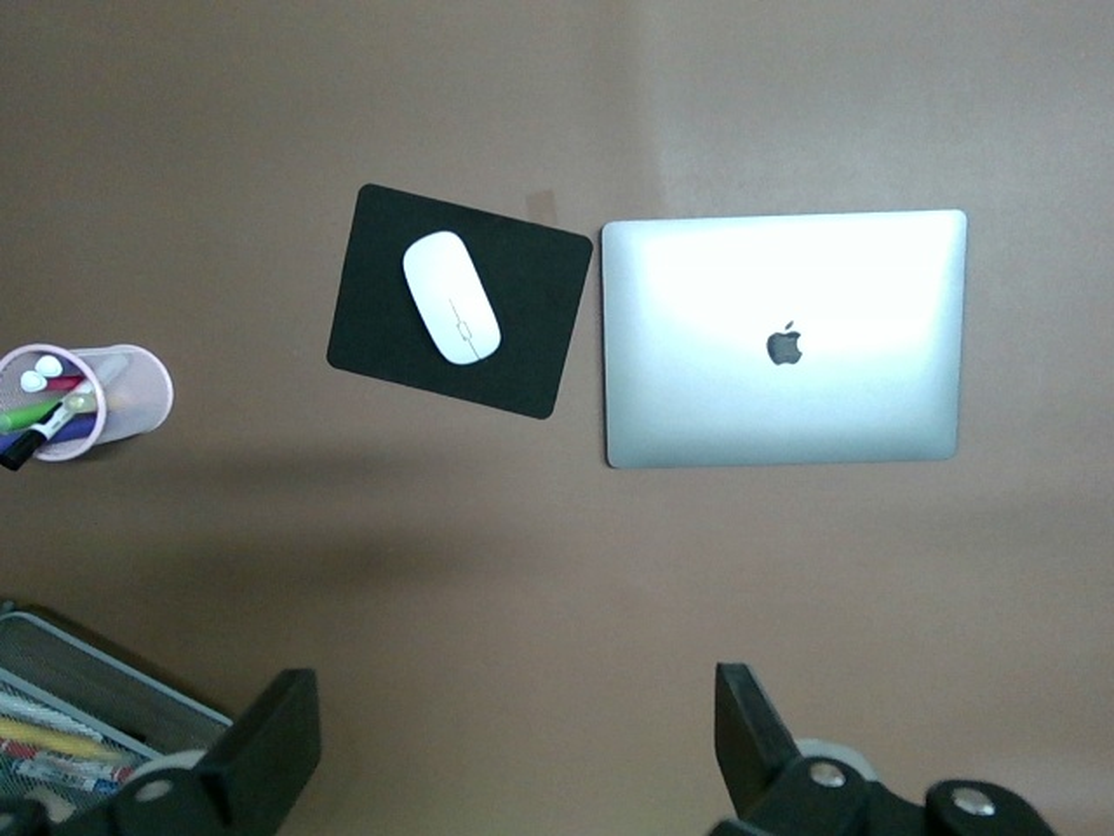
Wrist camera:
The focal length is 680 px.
need width of the black mousepad
I need it in metres. Tell me briefly.

My estimate is 0.205m.

Let me know the length of the laptop. I need it in metres. Tell me briefly.

I'd put the laptop at 0.299m.

